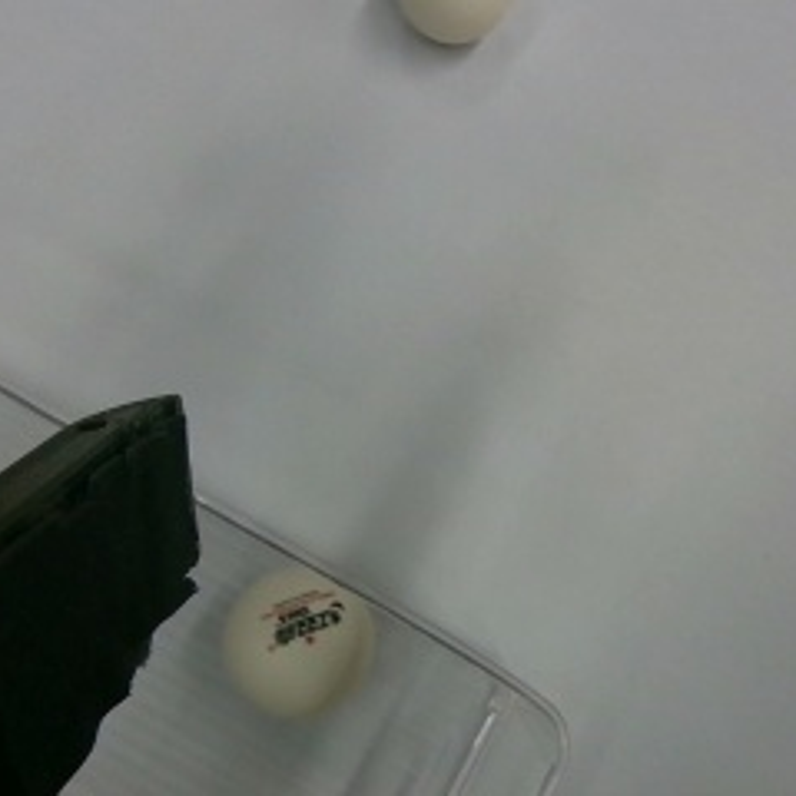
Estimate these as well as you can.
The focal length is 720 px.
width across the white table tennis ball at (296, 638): 34 mm.
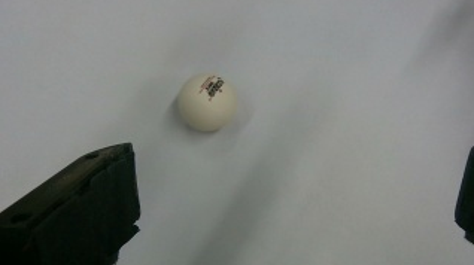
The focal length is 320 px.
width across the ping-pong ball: 38 mm.
